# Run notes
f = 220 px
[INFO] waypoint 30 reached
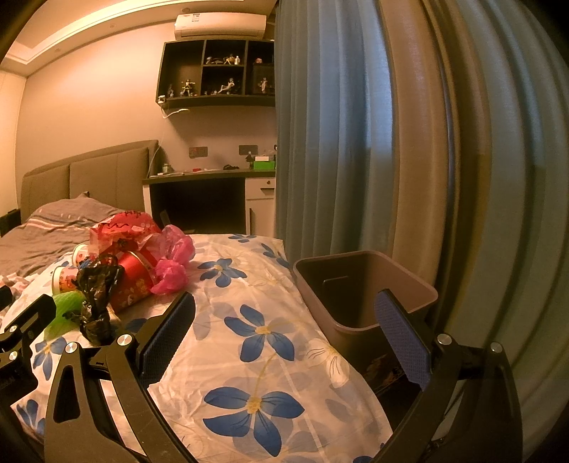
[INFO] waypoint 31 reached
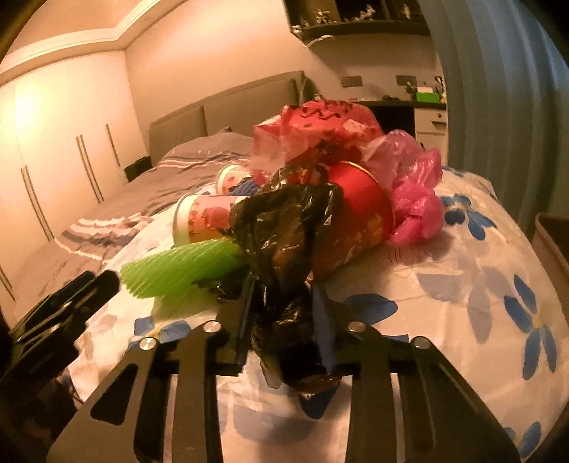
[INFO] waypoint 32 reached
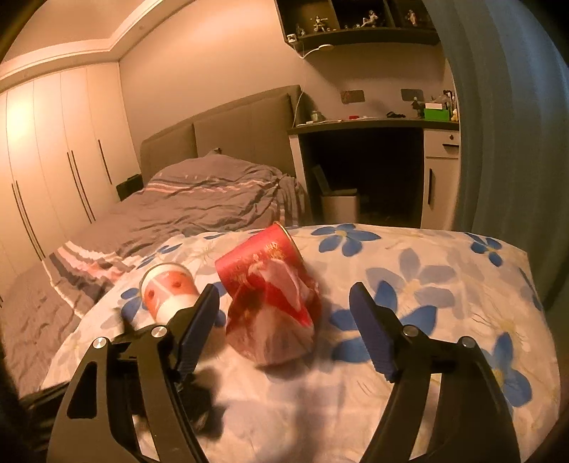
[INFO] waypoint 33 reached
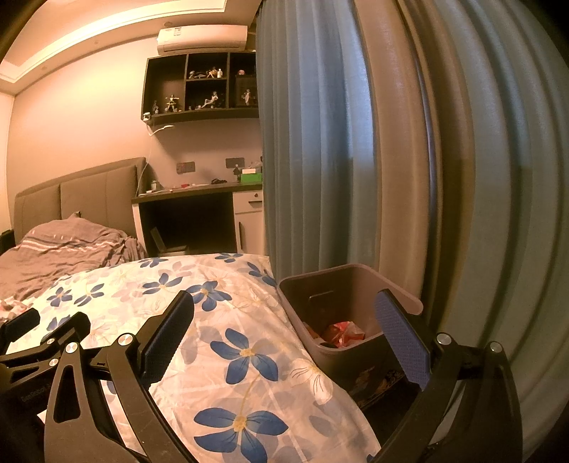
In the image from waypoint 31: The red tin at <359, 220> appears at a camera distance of 15.8cm.
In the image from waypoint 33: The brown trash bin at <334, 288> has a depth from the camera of 51.8cm.
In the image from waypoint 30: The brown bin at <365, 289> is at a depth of 51.0cm.
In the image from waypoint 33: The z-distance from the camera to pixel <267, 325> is 35.2cm.
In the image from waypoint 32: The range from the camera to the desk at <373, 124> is 95.6cm.
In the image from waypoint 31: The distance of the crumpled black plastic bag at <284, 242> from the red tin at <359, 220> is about 7.6cm.
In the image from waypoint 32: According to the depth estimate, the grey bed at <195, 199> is 122.3cm from the camera.
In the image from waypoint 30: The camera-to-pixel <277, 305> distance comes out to 34.2cm.
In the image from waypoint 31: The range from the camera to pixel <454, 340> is 10.2cm.
